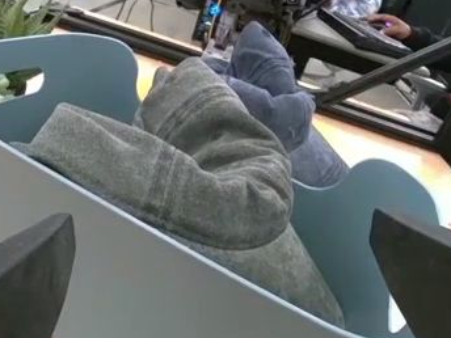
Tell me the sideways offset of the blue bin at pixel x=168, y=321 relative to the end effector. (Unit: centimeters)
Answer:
1.5 cm to the left
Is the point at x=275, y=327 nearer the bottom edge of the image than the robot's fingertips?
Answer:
yes
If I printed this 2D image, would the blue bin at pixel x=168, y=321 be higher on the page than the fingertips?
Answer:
no
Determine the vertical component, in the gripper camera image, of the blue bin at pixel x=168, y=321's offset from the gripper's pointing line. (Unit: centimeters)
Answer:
6.9 cm down
